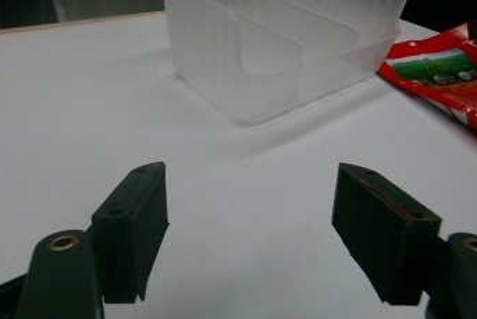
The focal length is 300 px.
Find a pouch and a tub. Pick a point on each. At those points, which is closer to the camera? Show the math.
Pouch: pixel (462, 77), depth ≈ 35.8 cm
Tub: pixel (283, 53), depth ≈ 26.0 cm
Comparison: 26.0 < 35.8
Closer: tub
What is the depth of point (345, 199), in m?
0.10
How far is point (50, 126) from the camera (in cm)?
25.1
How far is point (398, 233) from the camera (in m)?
0.07
